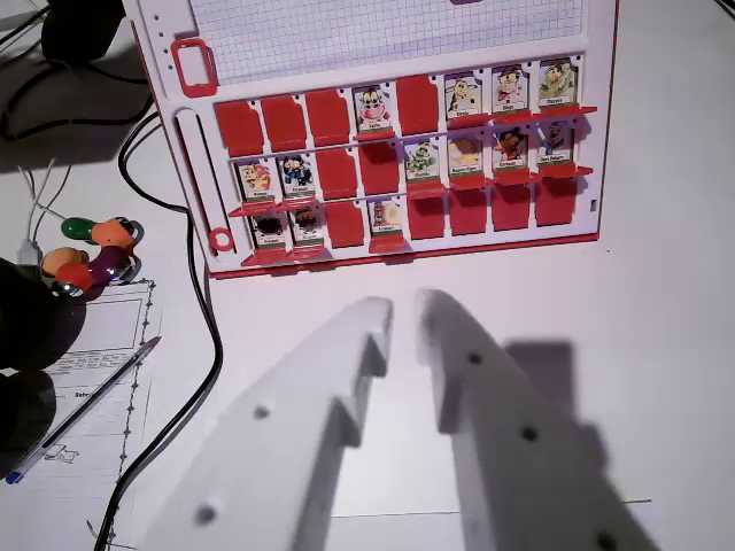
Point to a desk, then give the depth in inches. (667, 346), 10.8 inches
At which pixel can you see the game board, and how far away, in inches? (392, 138), 11.0 inches
